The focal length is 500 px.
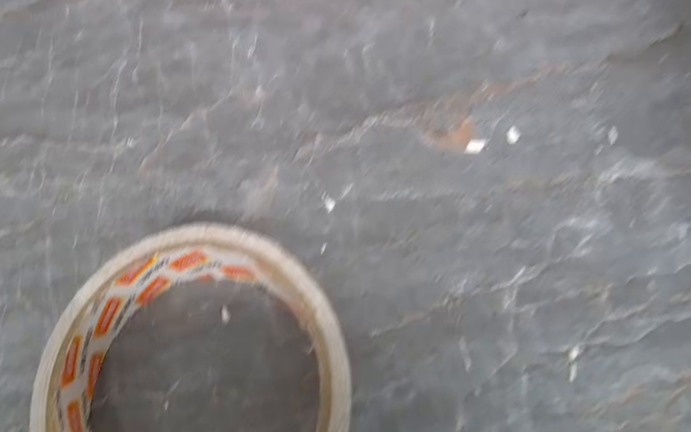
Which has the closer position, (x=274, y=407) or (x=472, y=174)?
(x=274, y=407)

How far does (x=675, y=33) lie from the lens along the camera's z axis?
225mm

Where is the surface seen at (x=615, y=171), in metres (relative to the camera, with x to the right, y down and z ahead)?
(0.090, -0.015, 0.195)

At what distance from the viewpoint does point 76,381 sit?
14.3 cm

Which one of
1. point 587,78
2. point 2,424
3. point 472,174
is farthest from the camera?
point 587,78

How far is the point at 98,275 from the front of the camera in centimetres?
14.7

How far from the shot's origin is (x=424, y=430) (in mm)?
154

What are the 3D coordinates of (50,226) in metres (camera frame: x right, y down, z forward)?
(-0.118, 0.004, 0.181)

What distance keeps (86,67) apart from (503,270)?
0.646 feet

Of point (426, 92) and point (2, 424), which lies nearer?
point (2, 424)

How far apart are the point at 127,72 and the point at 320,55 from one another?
8.9cm

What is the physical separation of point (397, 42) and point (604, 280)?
117 mm

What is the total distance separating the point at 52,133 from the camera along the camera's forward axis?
0.202 metres

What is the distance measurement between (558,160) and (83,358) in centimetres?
17.6

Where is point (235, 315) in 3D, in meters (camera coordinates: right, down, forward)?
(-0.039, 0.032, 0.167)

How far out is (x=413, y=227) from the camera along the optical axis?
184 millimetres

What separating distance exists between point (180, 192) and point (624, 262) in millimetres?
154

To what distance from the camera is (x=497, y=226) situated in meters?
0.185

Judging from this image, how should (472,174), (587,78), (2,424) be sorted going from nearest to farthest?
(2,424)
(472,174)
(587,78)

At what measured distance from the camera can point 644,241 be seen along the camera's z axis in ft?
0.603

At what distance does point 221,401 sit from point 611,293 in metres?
0.126

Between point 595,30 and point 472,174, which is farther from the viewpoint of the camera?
point 595,30

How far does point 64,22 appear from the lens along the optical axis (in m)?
0.234
